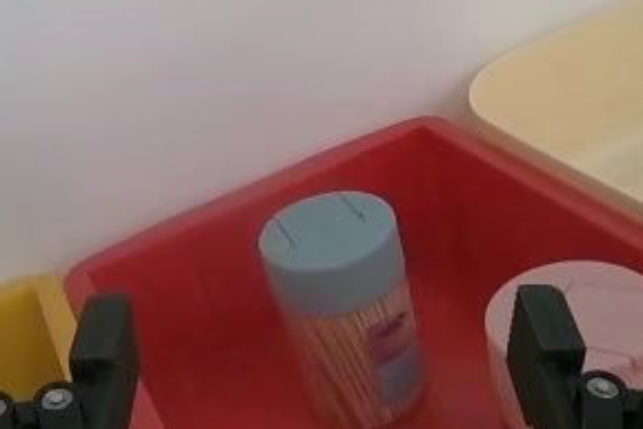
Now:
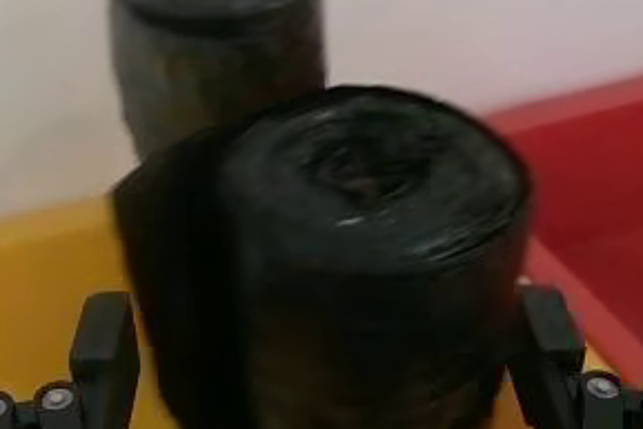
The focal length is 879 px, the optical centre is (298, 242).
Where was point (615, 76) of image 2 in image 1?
[246, 181]
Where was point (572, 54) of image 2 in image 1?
[191, 173]
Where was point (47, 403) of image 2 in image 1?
on the gripper
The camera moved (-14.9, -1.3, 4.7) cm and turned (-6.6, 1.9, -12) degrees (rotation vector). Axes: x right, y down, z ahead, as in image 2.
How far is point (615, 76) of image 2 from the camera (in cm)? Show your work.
Same point in image 1: (246, 181)
Lens distortion: small
Without the rotation = (246, 181) rotated by (6.6, -1.9, 12) degrees = (241, 66)
Parallax in x = 241 − 615 = -374 px
Pixels from centre = 241 − 298 = -57 px
Depth = (focal length × move right − pixels from centre × move ahead) ÷ parallax = (879 × (-14.9) − (-57) × 4.7) ÷ (-374) = (-13097.1 − (-267.9)) ÷ (-374) = -12829.2 ÷ (-374) = 34.3 cm
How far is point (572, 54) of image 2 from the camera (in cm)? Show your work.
Same point in image 1: (191, 173)
Lens distortion: small
Without the rotation = (191, 173) rotated by (6.6, -1.9, 12) degrees = (187, 45)
Parallax in x = 187 − 572 = -385 px
Pixels from centre = 187 − 298 = -111 px
Depth = (focal length × move right − pixels from centre × move ahead) ÷ parallax = (879 × (-14.9) − (-111) × 4.7) ÷ (-385) = (-13097.1 − (-521.7)) ÷ (-385) = -12575.4 ÷ (-385) = 32.7 cm
